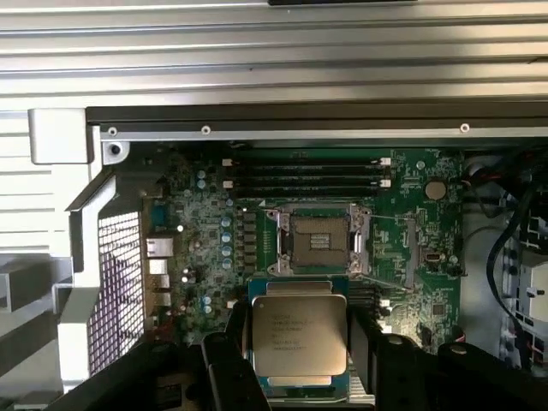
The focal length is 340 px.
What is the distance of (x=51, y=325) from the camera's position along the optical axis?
1.143 feet

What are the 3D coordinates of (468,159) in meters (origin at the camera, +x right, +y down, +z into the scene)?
(0.204, -0.052, 0.348)

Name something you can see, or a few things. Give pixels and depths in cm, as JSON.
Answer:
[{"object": "flat square silver-topped cpu", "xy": [298, 339], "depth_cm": 13.5}, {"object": "black-framed motherboard socket", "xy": [318, 241], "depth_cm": 33.5}]

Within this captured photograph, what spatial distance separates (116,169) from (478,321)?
0.38 m

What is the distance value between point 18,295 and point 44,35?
0.27 meters

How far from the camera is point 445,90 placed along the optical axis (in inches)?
13.70

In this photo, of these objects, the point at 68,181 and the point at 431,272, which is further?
the point at 431,272

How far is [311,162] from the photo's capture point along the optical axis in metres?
0.33

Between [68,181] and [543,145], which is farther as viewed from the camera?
[543,145]

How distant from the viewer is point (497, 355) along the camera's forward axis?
0.36 meters

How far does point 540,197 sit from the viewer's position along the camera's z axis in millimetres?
311

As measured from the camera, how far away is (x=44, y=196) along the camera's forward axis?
346 millimetres

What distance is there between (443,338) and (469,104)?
0.871 ft

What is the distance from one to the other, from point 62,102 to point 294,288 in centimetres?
33.8

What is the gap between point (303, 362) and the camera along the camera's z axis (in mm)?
134

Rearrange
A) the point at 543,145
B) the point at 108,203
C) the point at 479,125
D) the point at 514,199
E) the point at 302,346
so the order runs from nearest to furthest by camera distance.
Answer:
the point at 302,346 < the point at 479,125 < the point at 108,203 < the point at 543,145 < the point at 514,199

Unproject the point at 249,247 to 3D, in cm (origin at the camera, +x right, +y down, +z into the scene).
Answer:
(-2.4, 3.8, 33.2)

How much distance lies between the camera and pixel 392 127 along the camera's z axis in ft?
0.59
